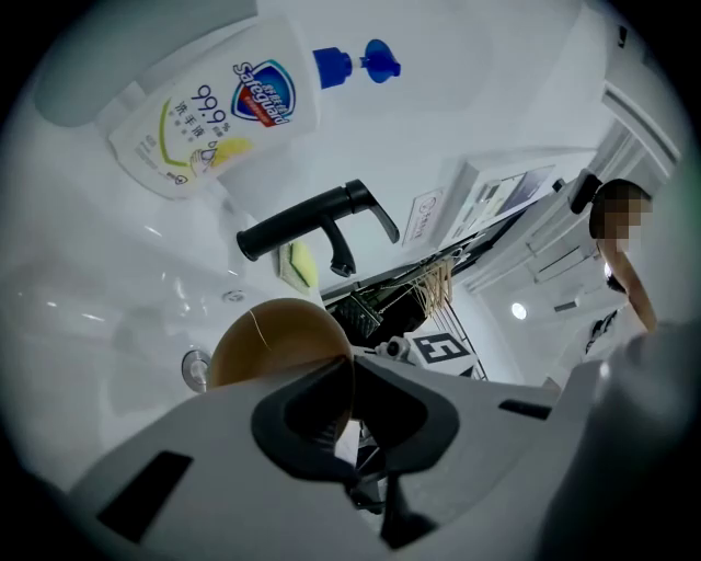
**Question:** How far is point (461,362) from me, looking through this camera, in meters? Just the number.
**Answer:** 0.136

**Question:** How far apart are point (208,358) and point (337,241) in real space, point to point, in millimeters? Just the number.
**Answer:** 254

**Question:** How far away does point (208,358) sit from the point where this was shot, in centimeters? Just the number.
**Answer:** 18.7

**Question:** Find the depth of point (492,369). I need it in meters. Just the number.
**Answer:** 3.225

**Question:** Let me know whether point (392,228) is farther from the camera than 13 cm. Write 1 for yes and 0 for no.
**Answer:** 1

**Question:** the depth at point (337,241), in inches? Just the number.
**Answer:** 7.1

